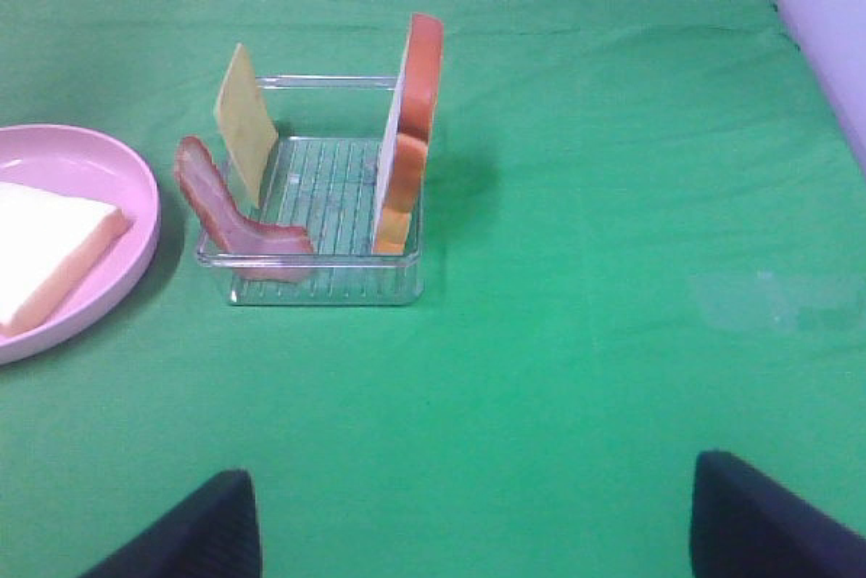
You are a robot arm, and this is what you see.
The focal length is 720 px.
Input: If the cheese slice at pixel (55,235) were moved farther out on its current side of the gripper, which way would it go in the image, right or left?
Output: left
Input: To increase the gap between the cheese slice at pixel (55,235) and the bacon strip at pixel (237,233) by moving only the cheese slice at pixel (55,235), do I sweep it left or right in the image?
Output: left
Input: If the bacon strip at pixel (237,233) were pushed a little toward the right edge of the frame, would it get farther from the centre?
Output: no
